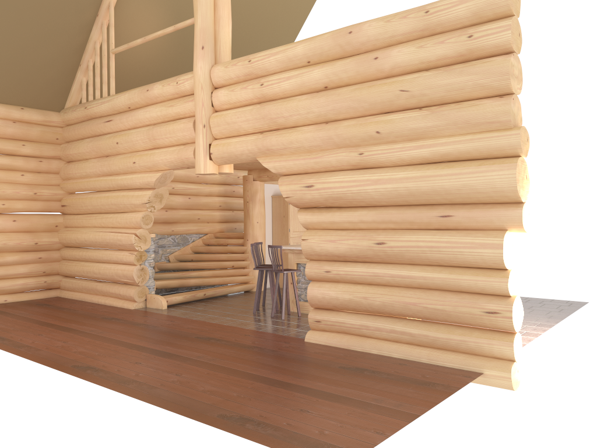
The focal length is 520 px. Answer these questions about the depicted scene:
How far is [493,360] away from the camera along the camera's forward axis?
5.94m

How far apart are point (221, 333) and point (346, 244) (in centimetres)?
256

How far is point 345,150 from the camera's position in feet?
23.8

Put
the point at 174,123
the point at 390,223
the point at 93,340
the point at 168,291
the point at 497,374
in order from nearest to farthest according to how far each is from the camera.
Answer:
the point at 497,374
the point at 390,223
the point at 93,340
the point at 174,123
the point at 168,291

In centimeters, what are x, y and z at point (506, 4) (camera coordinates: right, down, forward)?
(236, -249, 586)

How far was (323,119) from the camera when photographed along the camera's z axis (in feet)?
24.7

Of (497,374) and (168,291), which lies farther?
(168,291)

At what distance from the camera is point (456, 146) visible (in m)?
6.20

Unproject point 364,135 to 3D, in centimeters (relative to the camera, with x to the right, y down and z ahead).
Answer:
(89, -120, 698)

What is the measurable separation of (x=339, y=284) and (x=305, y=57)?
3.39 m

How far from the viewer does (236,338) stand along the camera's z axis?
7765 mm

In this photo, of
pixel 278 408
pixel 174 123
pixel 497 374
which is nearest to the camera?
pixel 278 408

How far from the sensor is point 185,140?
31.2 ft

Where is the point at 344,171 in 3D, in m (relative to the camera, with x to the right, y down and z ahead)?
(0.64, -0.73, 7.27)

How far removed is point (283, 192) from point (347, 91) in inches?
69.3

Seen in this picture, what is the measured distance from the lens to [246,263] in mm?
12930

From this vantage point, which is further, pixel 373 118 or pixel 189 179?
pixel 189 179

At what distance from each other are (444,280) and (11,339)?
21.0ft

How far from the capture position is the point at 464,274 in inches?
242

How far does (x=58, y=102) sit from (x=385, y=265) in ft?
30.5

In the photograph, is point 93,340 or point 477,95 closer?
point 477,95

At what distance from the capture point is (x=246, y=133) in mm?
8561

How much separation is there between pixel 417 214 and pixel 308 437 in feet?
10.9
